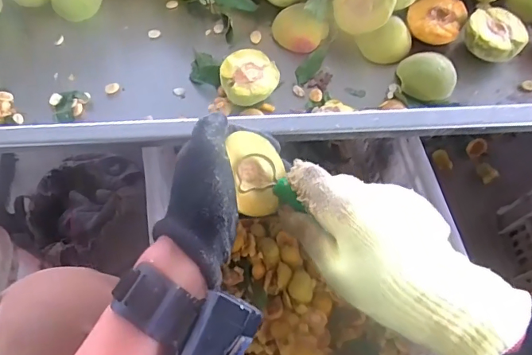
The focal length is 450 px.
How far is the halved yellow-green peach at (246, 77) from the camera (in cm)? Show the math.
Edge pixels: (219, 77), (280, 77)
Physical size ≈ 6.4 cm
Size in the image = 280 - 219 = 61 px
Distance = focal length · physical size / size in the image = 450 · 6.4 / 61 = 47.2 cm
